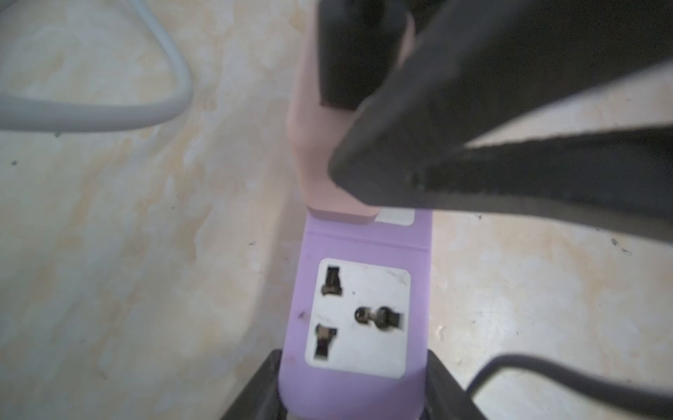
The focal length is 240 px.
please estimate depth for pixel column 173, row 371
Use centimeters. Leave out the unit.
9.4
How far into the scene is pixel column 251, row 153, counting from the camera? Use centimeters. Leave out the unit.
12.0
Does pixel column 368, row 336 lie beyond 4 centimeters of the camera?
yes
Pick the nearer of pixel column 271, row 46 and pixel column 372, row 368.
pixel column 372, row 368
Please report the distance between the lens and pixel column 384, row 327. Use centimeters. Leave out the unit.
7.2
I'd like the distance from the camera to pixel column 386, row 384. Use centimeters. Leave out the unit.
6.9
